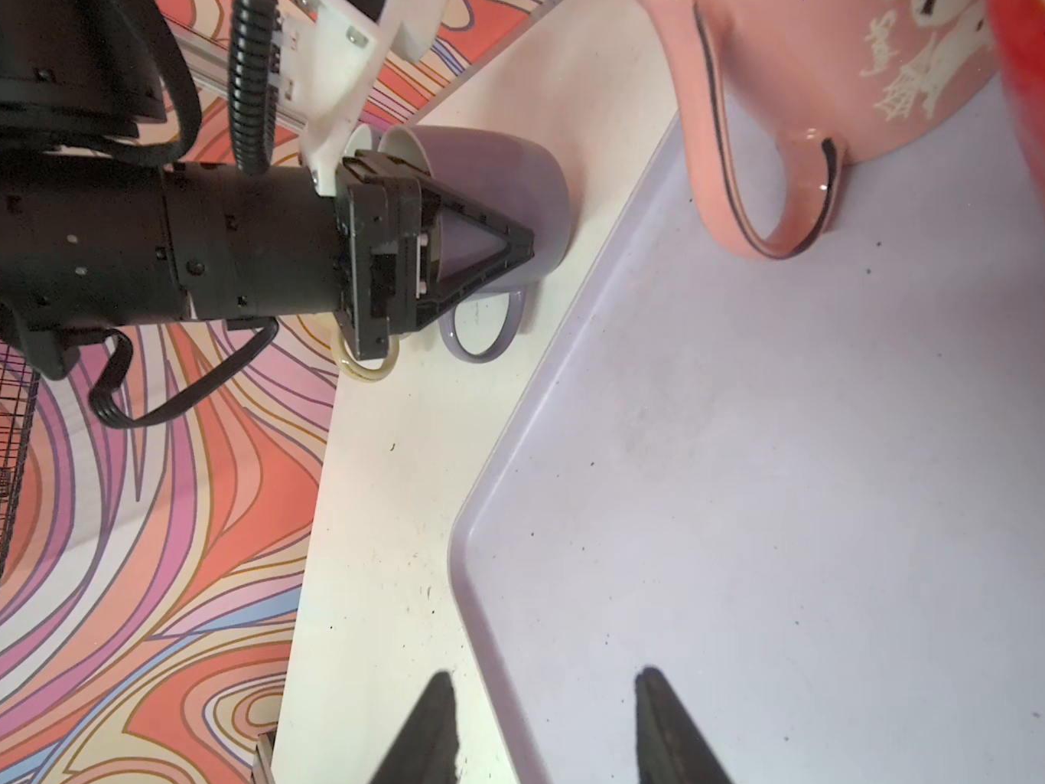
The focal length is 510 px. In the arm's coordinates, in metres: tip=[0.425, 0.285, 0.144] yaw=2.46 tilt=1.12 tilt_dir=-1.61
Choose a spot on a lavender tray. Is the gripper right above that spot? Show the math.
Lavender tray: pixel (824, 504)
Going straight down, the gripper lands at: (824, 649)
Error right in the image ≈ 0.009 m
Error up in the image ≈ 0.045 m
Image right, in the arm's axes = (cos(yaw), sin(yaw)) = (cos(2.46), sin(2.46)) = (-0.777, 0.630)
Image up, in the arm's axes = (-sin(yaw), cos(yaw)) = (-0.630, -0.777)
Move = error right · image right + error up · image up = 0.009 · (-0.777, 0.630) + 0.045 · (-0.630, -0.777) = (-0.035, -0.029) m
Target = tip + move = (0.425, 0.285) + (-0.035, -0.029) = (0.390, 0.256) m
Distance to move = √((-0.035)² + (-0.029)²) = 0.045 m
Lined up (within 0.02 m)? 0.045 ≥ 0.02, so no
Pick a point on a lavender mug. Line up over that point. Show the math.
Lavender mug: pixel (506, 177)
Going straight down, the gripper lands at: (824, 649)
Error right in the image ≈ -0.093 m
Error up in the image ≈ 0.209 m
Image right, in the arm's axes = (cos(yaw), sin(yaw)) = (cos(2.46), sin(2.46)) = (-0.777, 0.630)
Image up, in the arm's axes = (-sin(yaw), cos(yaw)) = (-0.630, -0.777)
Move = error right · image right + error up · image up = -0.093 · (-0.777, 0.630) + 0.209 · (-0.630, -0.777) = (-0.059, -0.221) m
Target = tip + move = (0.425, 0.285) + (-0.059, -0.221) = (0.366, 0.064) m
Distance to move = √((-0.059)² + (-0.221)²) = 0.229 m
Lined up before the move (within 0.02 m)? 0.229 ≥ 0.02, so no
